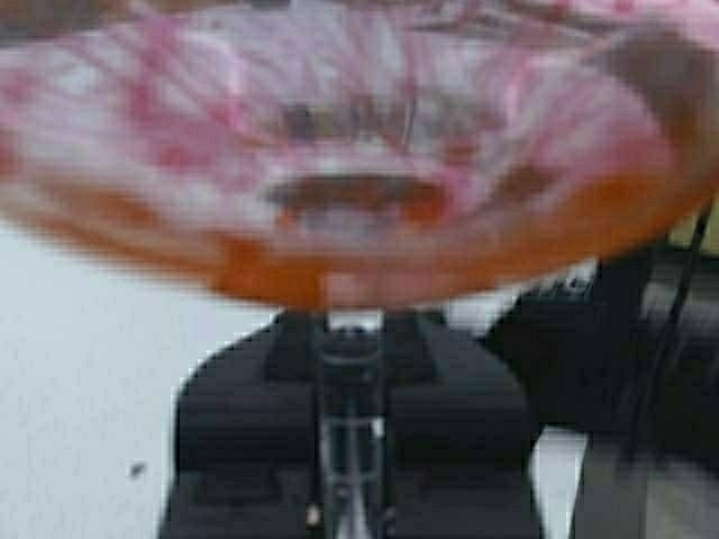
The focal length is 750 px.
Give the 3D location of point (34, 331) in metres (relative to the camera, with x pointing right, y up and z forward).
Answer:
(-0.258, -0.033, 0.589)

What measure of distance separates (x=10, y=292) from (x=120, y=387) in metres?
0.18

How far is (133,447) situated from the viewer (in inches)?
19.00

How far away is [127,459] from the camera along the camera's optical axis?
1.546 ft

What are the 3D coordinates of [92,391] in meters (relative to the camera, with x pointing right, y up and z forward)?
(-0.190, -0.072, 0.530)

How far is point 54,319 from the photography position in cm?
61.0

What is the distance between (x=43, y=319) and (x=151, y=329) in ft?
0.28

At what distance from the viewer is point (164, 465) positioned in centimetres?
47.1

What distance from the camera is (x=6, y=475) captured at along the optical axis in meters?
0.45

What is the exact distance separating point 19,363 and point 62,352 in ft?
0.10

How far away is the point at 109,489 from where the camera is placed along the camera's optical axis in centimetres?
44.7

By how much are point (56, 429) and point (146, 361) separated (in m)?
0.10

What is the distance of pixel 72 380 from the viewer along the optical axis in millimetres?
538

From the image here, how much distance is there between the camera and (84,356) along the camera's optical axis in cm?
56.8
